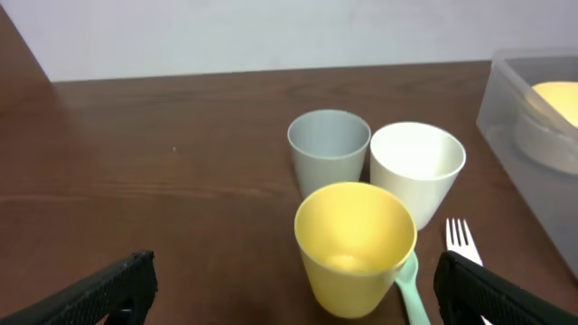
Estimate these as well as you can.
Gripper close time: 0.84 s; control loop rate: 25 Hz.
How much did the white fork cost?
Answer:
The photo can't show what the fork cost, so I can't tell.
i need the depth for the yellow cup seen at [355, 239]
Say it as you would aloud.
Answer:
Ten inches
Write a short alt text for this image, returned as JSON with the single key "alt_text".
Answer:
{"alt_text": "Robot gripper facing cups and utensils on a dark wooden table"}
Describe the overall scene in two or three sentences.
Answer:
Several plain cups stand together on a dark brown wooden surface, with a white fork and a pale green utensil lying near them. A translucent bin holding more items is at the right edge, and a pale wall is behind. Two dark gripper fingers reach in from the bottom corners.
Tell me: the surface at [117, 255] or the surface at [26, 193], which is nearer the camera?
Answer:
The surface at [117, 255]
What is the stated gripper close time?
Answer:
The stated gripper close time is 0.84 s.
